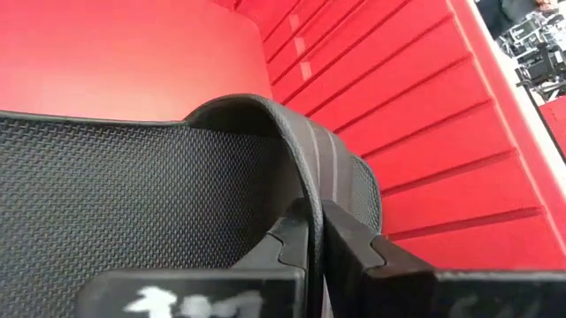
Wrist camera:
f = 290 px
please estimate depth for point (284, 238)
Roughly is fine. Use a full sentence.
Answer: Looking through the camera, point (284, 238) is about 7 centimetres away.
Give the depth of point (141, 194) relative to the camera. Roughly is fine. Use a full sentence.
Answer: In this image, the depth of point (141, 194) is roughly 12 centimetres.
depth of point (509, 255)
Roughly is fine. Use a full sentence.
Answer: The depth of point (509, 255) is 15 centimetres.
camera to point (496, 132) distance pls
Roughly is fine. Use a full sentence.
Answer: The camera is separated from point (496, 132) by 16 centimetres.
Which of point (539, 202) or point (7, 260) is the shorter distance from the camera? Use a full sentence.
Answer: Comparing point (539, 202) and point (7, 260), the smaller distance from the camera belongs to point (7, 260).
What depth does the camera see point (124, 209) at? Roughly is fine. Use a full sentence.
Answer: The distance between the lens and point (124, 209) is 12 centimetres.
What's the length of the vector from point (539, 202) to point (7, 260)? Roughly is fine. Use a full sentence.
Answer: Point (539, 202) and point (7, 260) are 23 centimetres apart.
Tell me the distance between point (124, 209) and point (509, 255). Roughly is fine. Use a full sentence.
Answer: Point (124, 209) and point (509, 255) sit about 19 centimetres from each other.
